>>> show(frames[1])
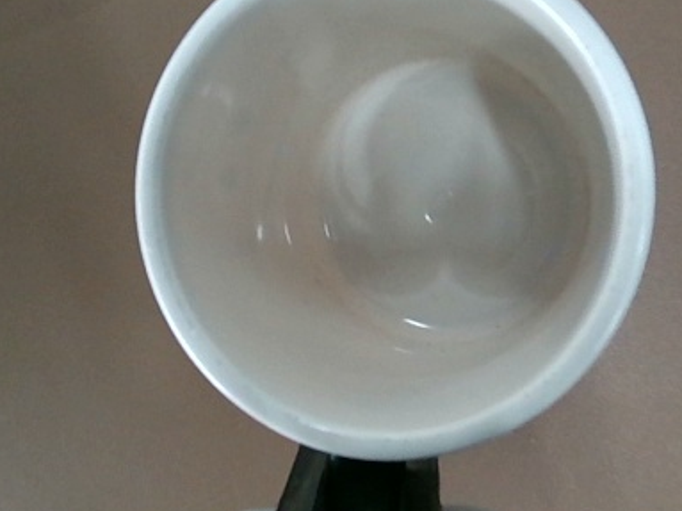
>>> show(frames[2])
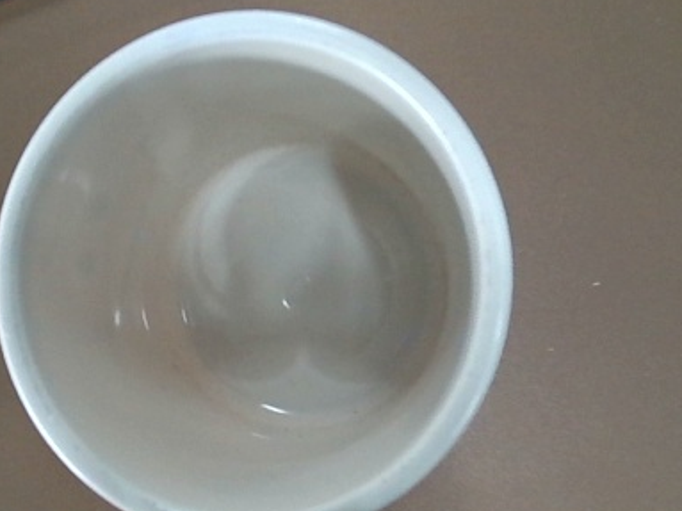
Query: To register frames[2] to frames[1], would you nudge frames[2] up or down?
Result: Up
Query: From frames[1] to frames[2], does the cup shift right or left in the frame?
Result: Left
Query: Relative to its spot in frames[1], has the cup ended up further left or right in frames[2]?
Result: Left
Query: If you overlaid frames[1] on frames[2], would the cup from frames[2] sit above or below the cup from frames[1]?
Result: Below
